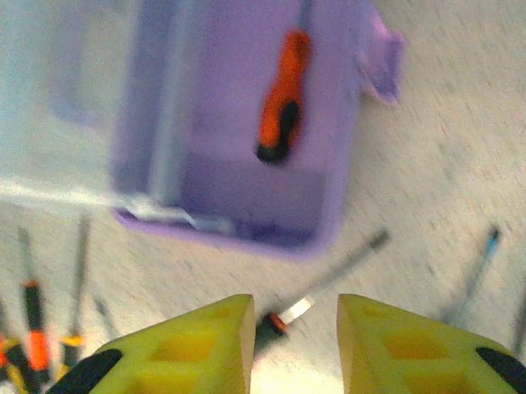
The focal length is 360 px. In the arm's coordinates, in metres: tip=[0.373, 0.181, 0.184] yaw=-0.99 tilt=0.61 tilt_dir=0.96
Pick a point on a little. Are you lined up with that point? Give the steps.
Little: pixel (272, 328)
Going straight down, the gripper lands at: (353, 250)
Gap right in the image ≈ -0.057 m
Gap up in the image ≈ -0.054 m
Image right, in the arm's axes = (cos(yaw), sin(yaw)) = (cos(-0.99), sin(-0.99)) = (0.549, -0.836)
Image up, in the arm's axes = (-sin(yaw), cos(yaw)) = (0.836, 0.549)
Move = gap right × image right + gap up × image up = -0.057 × (0.549, -0.836) + (-0.054) × (0.836, 0.549) = (-0.076, 0.018) m
Target = tip + move = (0.373, 0.181) + (-0.076, 0.018) = (0.297, 0.199) m
Length of the move = √((-0.076)² + 0.018²) = 0.078 m
Lined up (within 0.02 m)? 0.078 ≥ 0.02, so no
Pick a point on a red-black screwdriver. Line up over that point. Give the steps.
Red-black screwdriver: pixel (334, 276)
Going straight down, the gripper lands at: (353, 250)
Gap right in the image ≈ -0.014 m
Gap up in the image ≈ -0.020 m
Image right, in the arm's axes = (cos(yaw), sin(yaw)) = (cos(-0.99), sin(-0.99)) = (0.549, -0.836)
Image up, in the arm's axes = (-sin(yaw), cos(yaw)) = (0.836, 0.549)
Move = gap right × image right + gap up × image up = -0.014 × (0.549, -0.836) + (-0.020) × (0.836, 0.549) = (-0.024, 0.001) m
Target = tip + move = (0.373, 0.181) + (-0.024, 0.001) = (0.349, 0.182) m
Length of the move = √((-0.024)² + 0.001²) = 0.024 m
Already lined up (within 0.02 m)? 0.024 ≥ 0.02, so no
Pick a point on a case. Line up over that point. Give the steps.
Case: pixel (235, 69)
Going straight down, the gripper lands at: (353, 250)
Gap right in the image ≈ -0.093 m
Gap up in the image ≈ 0.148 m
Image right, in the arm's axes = (cos(yaw), sin(yaw)) = (cos(-0.99), sin(-0.99)) = (0.549, -0.836)
Image up, in the arm's axes = (-sin(yaw), cos(yaw)) = (0.836, 0.549)
Move = gap right × image right + gap up × image up = -0.093 × (0.549, -0.836) + 0.148 × (0.836, 0.549) = (0.073, 0.159) m
Target = tip + move = (0.373, 0.181) + (0.073, 0.159) = (0.446, 0.340) m
Length of the move = √(0.073² + 0.159²) = 0.175 m
Already lined up (within 0.02 m)? 0.175 ≥ 0.02, so no
